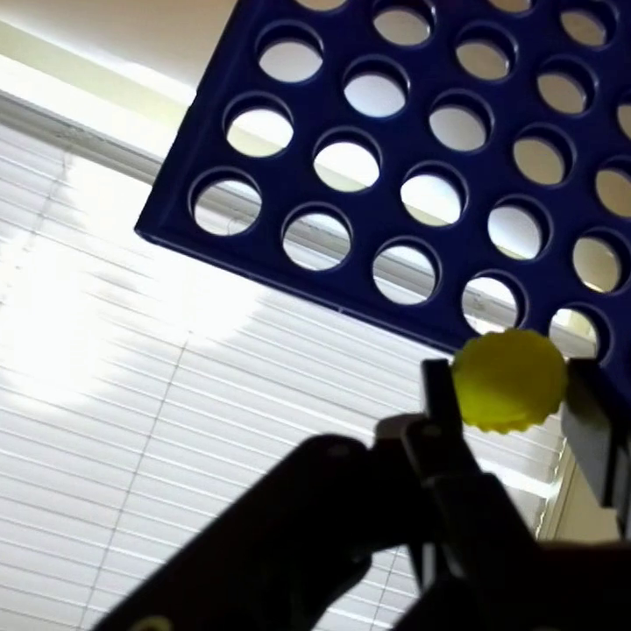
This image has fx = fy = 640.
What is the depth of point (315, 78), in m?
0.243
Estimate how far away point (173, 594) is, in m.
0.084
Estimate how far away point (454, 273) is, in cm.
23.9
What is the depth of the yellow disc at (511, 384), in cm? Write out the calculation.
True size: about 2.5 cm
Endpoints: (501, 332), (520, 429)
Size in the image = sqrt((520 - 501)^2 + (429 - 332)^2) = 99 px
Depth = focal length * true size / size in the image = 640 * 2.5 / 99 = 16.2 cm
